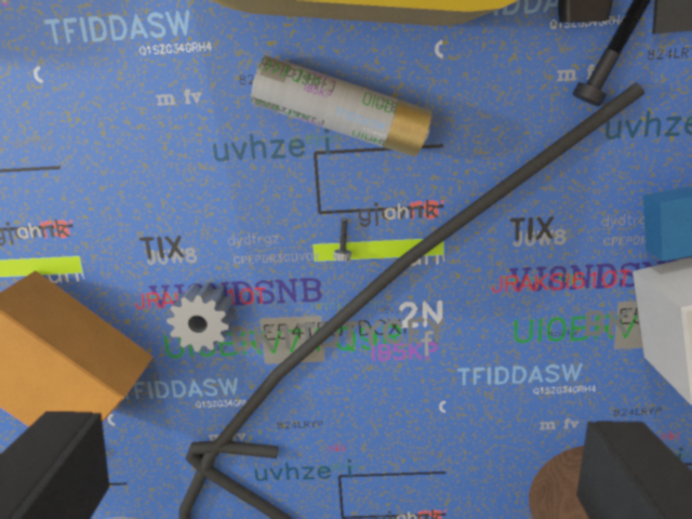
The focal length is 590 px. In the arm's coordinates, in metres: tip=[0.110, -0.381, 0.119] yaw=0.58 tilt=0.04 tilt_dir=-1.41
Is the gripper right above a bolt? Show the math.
Bolt: pixel (343, 241)
Where the gripper would land: (352, 231)
Error right in the picture ≈ -0.004 m
Error up in the picture ≈ -0.003 m
Picture right, in the arm's axes = (cos(yaw), sin(yaw)) = (cos(0.58), sin(0.58)) = (0.836, 0.548)
Picture up, in the arm's axes = (-sin(yaw), cos(yaw)) = (-0.548, 0.836)
Move = error right × picture right + error up × picture up = -0.004 × (0.836, 0.548) + (-0.003) × (-0.548, 0.836) = (-0.002, -0.005) m
Target = tip + move = (0.110, -0.381) + (-0.002, -0.005) = (0.108, -0.386) m
Distance to move = √((-0.002)² + (-0.005)²) = 0.005 m
Lined up (within 0.02 m)? 0.005 < 0.02, so yes
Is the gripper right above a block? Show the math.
Block: pixel (61, 354)
Where the gripper would land: (352, 231)
Error right in the picture ≈ -0.111 m
Error up in the picture ≈ -0.041 m
Picture right, in the arm's axes = (cos(yaw), sin(yaw)) = (cos(0.58), sin(0.58)) = (0.836, 0.548)
Picture up, in the arm's axes = (-sin(yaw), cos(yaw)) = (-0.548, 0.836)
Move = error right × picture right + error up × picture up = -0.111 × (0.836, 0.548) + (-0.041) × (-0.548, 0.836) = (-0.070, -0.095) m
Target = tip + move = (0.110, -0.381) + (-0.070, -0.095) = (0.040, -0.476) m
Distance to move = √((-0.070)² + (-0.095)²) = 0.118 m
Lined up (within 0.02 m)? 0.118 ≥ 0.02, so no
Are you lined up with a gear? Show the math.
Gear: pixel (197, 325)
Where the gripper would land: (352, 231)
Error right in the picture ≈ -0.065 m
Error up in the picture ≈ -0.040 m
Picture right, in the arm's axes = (cos(yaw), sin(yaw)) = (cos(0.58), sin(0.58)) = (0.836, 0.548)
Picture up, in the arm's axes = (-sin(yaw), cos(yaw)) = (-0.548, 0.836)
Move = error right × picture right + error up × picture up = -0.065 × (0.836, 0.548) + (-0.040) × (-0.548, 0.836) = (-0.032, -0.069) m
Target = tip + move = (0.110, -0.381) + (-0.032, -0.069) = (0.078, -0.450) m
Distance to move = √((-0.032)² + (-0.069)²) = 0.076 m
Lined up (within 0.02 m)? 0.076 ≥ 0.02, so no
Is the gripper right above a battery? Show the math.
Battery: pixel (341, 106)
Where the gripper would land: (352, 231)
Error right in the picture ≈ -0.006 m
Error up in the picture ≈ 0.052 m
Picture right, in the arm's axes = (cos(yaw), sin(yaw)) = (cos(0.58), sin(0.58)) = (0.836, 0.548)
Picture up, in the arm's axes = (-sin(yaw), cos(yaw)) = (-0.548, 0.836)
Move = error right × picture right + error up × picture up = -0.006 × (0.836, 0.548) + 0.052 × (-0.548, 0.836) = (-0.034, 0.040) m
Target = tip + move = (0.110, -0.381) + (-0.034, 0.040) = (0.076, -0.341) m
Distance to move = √((-0.034)² + 0.040²) = 0.052 m
Lined up (within 0.02 m)? 0.052 ≥ 0.02, so no
